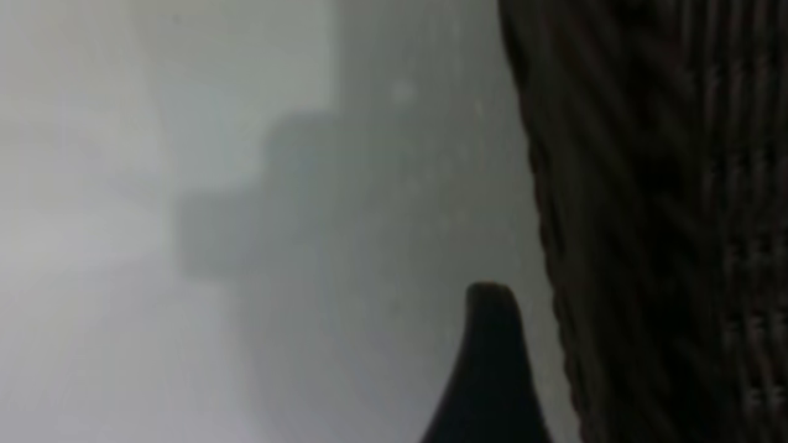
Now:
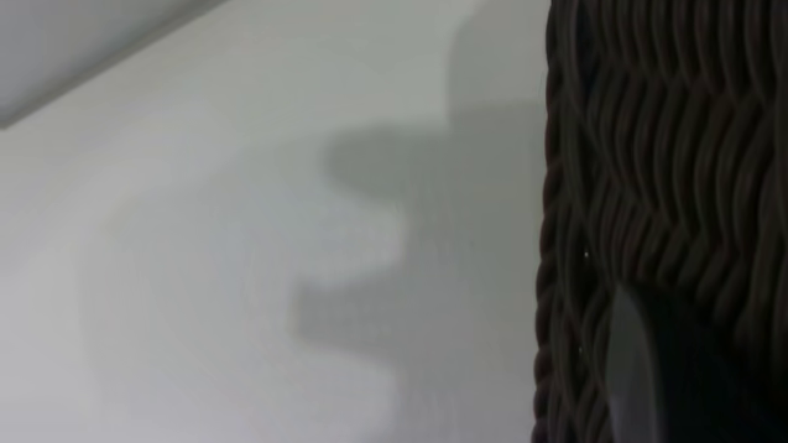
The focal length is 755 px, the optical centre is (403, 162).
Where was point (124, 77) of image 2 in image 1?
out of view
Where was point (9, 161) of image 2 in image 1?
out of view
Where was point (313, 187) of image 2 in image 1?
out of view
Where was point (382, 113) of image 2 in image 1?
out of view
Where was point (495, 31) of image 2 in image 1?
out of view
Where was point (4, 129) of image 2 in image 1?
out of view
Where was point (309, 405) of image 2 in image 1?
out of view
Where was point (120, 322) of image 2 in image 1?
out of view
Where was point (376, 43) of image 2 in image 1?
out of view
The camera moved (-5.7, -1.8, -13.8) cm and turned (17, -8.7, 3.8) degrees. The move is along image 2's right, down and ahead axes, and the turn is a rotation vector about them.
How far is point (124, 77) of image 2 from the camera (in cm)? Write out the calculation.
In image 1: out of view, so can't triangulate
Depth: about 38.8 cm
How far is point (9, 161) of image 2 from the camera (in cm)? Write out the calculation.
In image 1: out of view, so can't triangulate
Depth: about 38.7 cm
